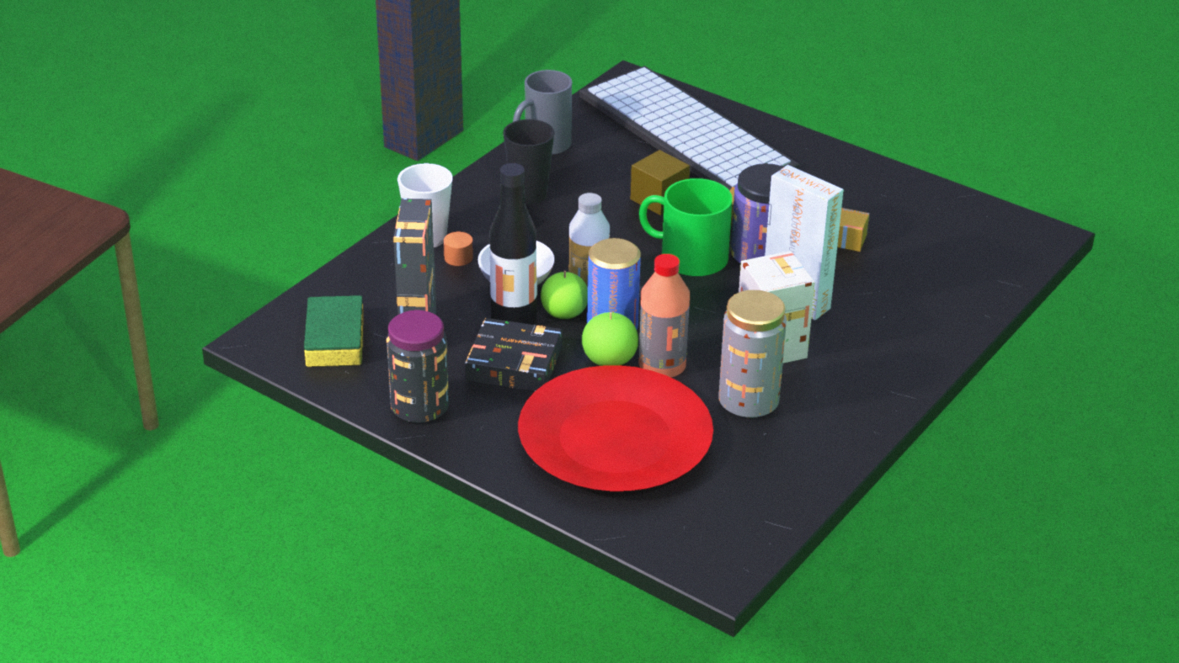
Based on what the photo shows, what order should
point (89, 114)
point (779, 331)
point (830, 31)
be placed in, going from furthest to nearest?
point (830, 31), point (89, 114), point (779, 331)

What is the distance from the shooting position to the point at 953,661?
3.182 metres

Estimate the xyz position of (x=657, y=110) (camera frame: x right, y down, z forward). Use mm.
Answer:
(103, -335, 2988)

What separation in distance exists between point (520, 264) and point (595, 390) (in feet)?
0.628

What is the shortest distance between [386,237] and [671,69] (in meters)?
2.076

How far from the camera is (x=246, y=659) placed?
3.166 metres

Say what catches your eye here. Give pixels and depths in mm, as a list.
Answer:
- box (513, 354): 2481 mm
- bottle (513, 252): 2491 mm

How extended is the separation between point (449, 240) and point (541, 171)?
0.185 m

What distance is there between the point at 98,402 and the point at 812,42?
2.027m

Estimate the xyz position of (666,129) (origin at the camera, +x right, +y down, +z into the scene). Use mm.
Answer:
(115, -301, 2940)

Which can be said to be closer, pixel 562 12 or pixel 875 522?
pixel 875 522

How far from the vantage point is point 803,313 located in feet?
8.146

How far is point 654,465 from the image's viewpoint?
2.352 meters

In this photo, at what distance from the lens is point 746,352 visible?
236.8cm

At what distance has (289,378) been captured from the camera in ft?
8.152

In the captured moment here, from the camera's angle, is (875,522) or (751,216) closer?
(751,216)

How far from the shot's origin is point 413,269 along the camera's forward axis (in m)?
2.452

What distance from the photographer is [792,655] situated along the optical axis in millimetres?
3188
